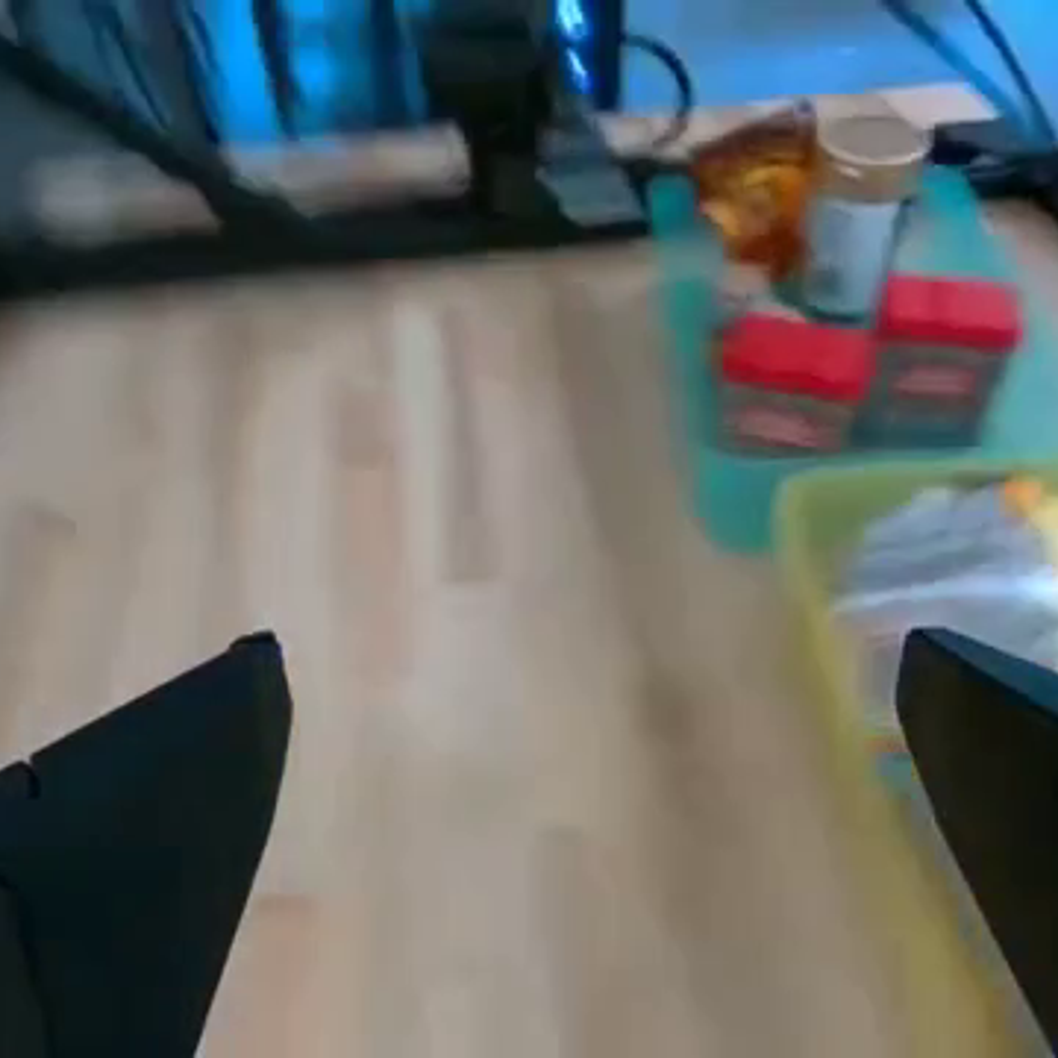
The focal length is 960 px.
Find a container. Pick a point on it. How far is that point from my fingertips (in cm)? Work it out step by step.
Where the fingertips would meet: pixel (620, 685), depth: about 10.9 cm
Container: pixel (792, 365), depth: about 42.8 cm
Ahead = object depth - fingertip depth = 42.8 - 10.9 = 31.9 cm
Right of the fingertips: about 10.8 cm
Down from the fingertips: about -8.9 cm
Total distance = sqrt(ahead^2 + right^2 + down^2) = sqrt(31.9^2 + 10.8^2 + (-8.9)^2) = 34.8 cm
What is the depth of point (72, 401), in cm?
56.0
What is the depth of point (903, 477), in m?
0.407
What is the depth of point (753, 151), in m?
0.527
